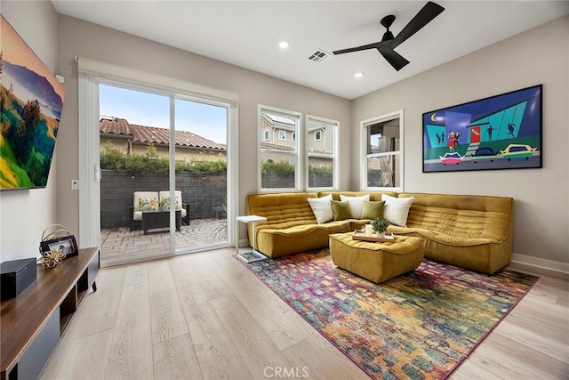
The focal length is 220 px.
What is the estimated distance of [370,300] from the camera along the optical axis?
211 cm

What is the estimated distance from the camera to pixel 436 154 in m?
3.81

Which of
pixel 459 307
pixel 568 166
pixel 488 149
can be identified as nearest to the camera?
pixel 459 307

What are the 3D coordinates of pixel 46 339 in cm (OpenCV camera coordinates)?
(-133, 84, 126)

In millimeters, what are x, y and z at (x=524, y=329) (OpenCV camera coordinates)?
(1828, 1065, 1714)

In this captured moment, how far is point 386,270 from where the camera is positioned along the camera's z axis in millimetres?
2385

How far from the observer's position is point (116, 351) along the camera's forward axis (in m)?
1.49

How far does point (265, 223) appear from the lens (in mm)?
3748

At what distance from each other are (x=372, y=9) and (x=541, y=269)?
3724 millimetres

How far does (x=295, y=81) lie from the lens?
4375 millimetres

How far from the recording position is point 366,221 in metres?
4.07

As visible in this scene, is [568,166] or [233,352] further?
[568,166]

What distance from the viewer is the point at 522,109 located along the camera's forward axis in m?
2.93

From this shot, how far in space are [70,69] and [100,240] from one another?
82.1 inches

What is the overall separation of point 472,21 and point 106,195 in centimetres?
507

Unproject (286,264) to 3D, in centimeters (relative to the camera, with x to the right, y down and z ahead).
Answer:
(3, 101, 304)

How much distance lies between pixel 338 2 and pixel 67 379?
378 cm

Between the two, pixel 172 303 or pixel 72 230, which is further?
pixel 72 230

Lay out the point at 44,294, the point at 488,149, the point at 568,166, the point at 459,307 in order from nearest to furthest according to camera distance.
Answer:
the point at 44,294, the point at 459,307, the point at 568,166, the point at 488,149

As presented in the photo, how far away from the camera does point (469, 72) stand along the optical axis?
3.39 m

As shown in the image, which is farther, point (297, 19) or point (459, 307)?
point (297, 19)

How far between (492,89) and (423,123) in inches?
37.5

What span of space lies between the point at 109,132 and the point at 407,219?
183 inches
